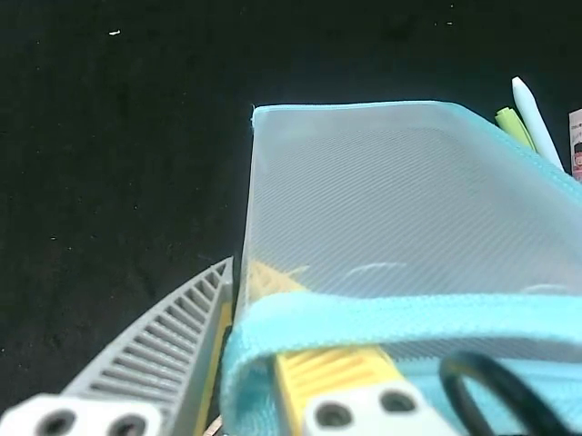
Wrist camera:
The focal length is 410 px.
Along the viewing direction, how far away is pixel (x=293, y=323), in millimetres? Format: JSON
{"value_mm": 96}

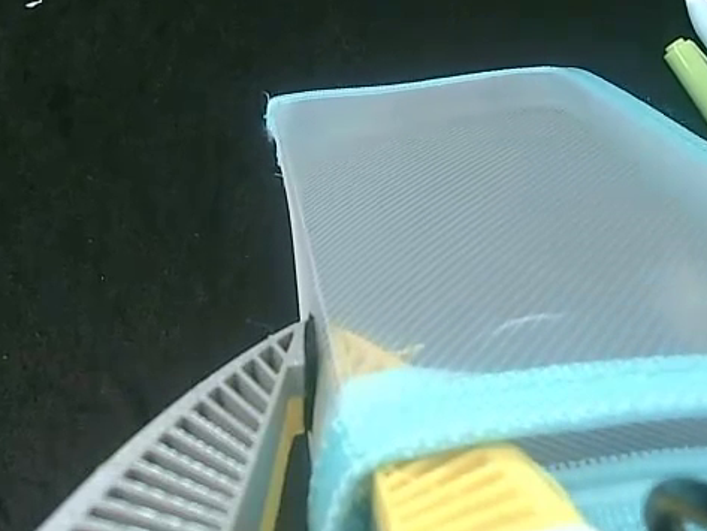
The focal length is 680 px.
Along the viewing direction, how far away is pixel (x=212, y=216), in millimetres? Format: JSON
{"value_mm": 285}

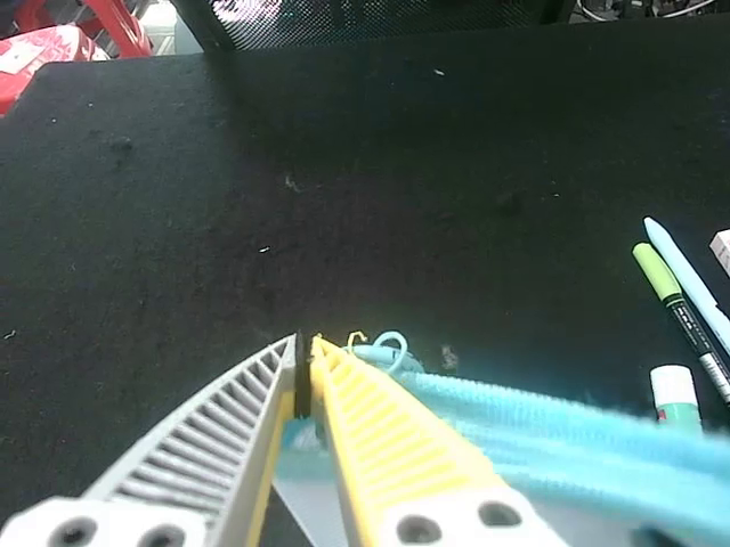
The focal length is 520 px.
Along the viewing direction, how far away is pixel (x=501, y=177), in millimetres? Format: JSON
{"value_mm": 349}

